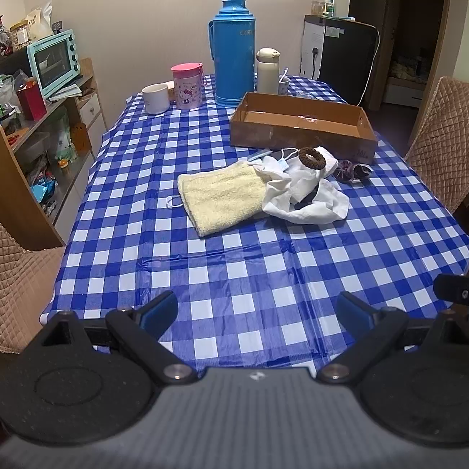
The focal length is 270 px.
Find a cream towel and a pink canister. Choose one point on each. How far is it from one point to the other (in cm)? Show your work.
Cream towel: pixel (218, 199), depth ≈ 44.2 cm
Pink canister: pixel (188, 77), depth ≈ 69.2 cm
Offset across the image ≈ 42.6 cm
Depth offset = 69.2 - 44.2 = 25.0 cm
Straight-line distance = sqrt(offset across the image^2 + depth offset^2) = sqrt(42.6^2 + 25.0^2) = 49.4 cm
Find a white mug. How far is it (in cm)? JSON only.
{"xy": [156, 95], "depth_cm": 69.9}
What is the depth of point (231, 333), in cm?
31.8
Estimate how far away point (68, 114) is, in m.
1.014
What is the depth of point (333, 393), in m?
0.051
